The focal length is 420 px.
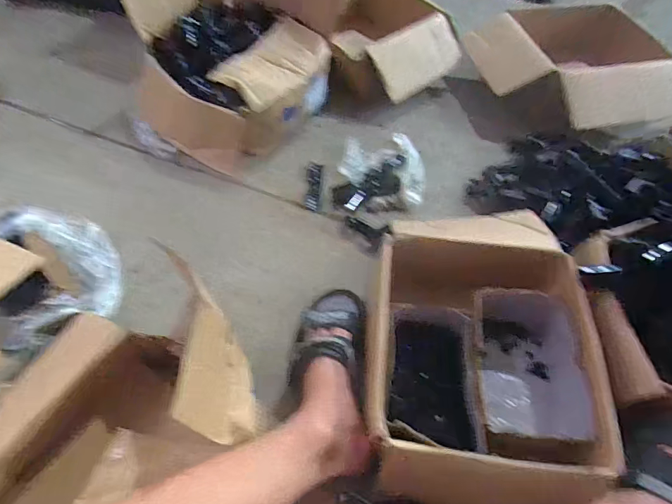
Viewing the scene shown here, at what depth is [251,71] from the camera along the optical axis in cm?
88.3

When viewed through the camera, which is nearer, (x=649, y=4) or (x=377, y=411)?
(x=377, y=411)

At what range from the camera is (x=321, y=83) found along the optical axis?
3.287 feet

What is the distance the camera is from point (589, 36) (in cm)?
121.2

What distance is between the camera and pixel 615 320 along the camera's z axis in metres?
0.61

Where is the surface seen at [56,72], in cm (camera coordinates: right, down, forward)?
(-81.7, -52.5, 123.8)

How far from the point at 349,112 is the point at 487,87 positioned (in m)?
0.34

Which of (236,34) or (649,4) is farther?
(649,4)

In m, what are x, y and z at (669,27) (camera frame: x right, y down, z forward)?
(1.220, -0.823, 1.551)

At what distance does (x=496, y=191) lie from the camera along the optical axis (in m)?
0.90

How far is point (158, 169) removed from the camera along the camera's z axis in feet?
2.97

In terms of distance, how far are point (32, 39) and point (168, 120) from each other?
0.64 meters

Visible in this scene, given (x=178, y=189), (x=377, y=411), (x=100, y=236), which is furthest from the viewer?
(x=178, y=189)

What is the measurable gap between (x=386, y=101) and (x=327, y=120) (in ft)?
0.50

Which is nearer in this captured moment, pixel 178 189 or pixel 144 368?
pixel 144 368

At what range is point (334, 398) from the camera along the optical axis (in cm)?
55.5

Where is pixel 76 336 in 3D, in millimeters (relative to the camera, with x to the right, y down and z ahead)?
(-390, 126, 637)

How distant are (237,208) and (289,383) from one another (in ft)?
1.26

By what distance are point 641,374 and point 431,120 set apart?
0.67 m

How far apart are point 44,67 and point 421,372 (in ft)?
4.37

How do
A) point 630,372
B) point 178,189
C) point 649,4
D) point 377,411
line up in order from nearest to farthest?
point 377,411 → point 630,372 → point 178,189 → point 649,4

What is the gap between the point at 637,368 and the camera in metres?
0.58

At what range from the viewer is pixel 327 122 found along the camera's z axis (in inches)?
41.81
